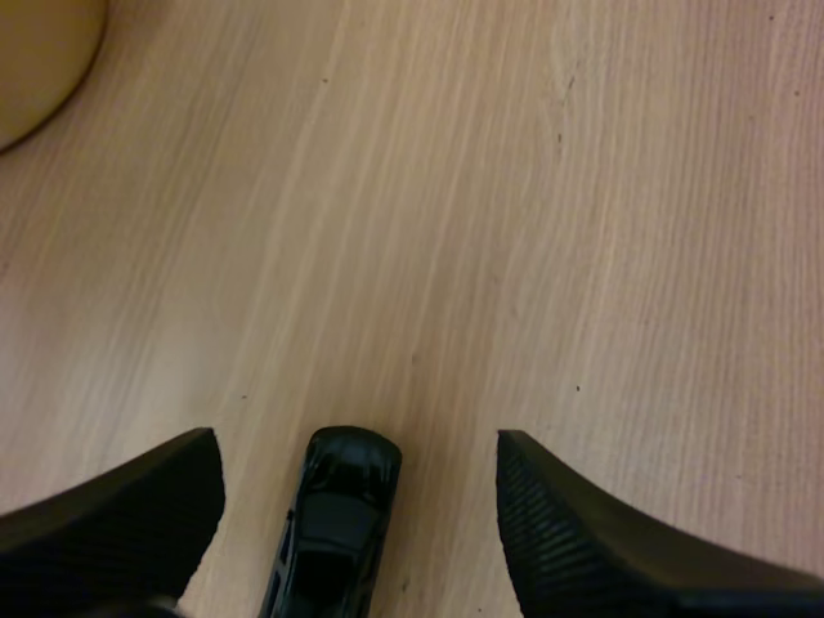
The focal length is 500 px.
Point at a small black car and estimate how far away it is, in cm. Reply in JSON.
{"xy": [332, 533], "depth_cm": 12.9}
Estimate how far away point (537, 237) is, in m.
0.167
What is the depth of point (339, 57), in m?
0.177
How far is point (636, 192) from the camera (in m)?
0.172
